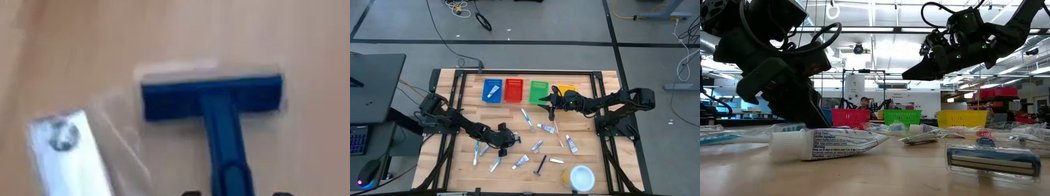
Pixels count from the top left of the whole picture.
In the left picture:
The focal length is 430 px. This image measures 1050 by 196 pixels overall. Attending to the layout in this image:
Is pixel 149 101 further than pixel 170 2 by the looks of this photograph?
No

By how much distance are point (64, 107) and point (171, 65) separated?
0.115ft

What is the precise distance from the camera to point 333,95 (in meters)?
0.132

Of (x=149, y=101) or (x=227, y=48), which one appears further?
(x=227, y=48)

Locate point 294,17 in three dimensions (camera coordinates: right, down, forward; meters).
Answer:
(0.041, -0.027, 0.148)

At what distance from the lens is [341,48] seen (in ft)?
0.464

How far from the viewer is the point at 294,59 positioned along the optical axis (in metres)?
0.139

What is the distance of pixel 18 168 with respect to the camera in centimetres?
11.9

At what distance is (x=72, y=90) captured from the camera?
13.2 centimetres

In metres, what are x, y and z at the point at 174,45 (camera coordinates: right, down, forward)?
(0.000, -0.017, 0.141)

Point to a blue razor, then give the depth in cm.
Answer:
[212,100], 11.8 cm

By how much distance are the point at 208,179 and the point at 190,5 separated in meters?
0.063

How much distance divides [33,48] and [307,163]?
91 millimetres

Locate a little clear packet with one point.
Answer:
(74,183)

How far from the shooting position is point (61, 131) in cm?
10.9

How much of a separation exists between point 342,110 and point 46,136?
86 mm

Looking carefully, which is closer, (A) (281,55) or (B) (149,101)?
(B) (149,101)

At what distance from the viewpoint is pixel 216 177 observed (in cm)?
10.6

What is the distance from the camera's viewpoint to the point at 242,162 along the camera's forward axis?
107 millimetres
